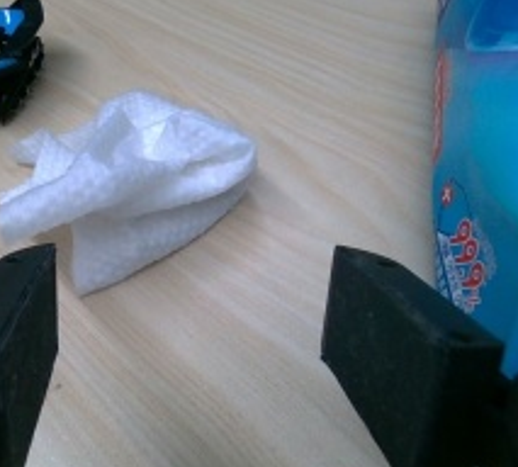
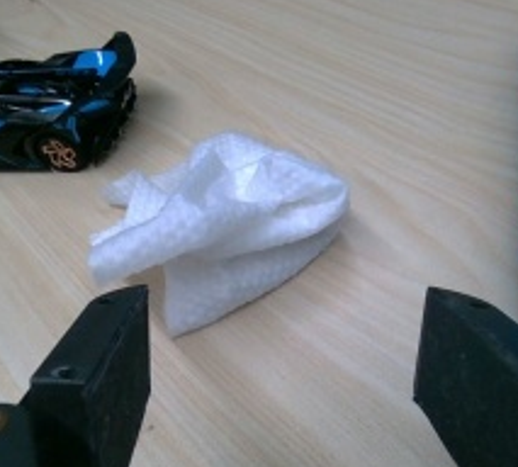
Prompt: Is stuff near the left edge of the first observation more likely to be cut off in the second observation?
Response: no

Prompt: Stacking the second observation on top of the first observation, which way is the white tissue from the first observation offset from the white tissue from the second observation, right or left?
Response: left

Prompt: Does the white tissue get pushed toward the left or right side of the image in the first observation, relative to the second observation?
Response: left

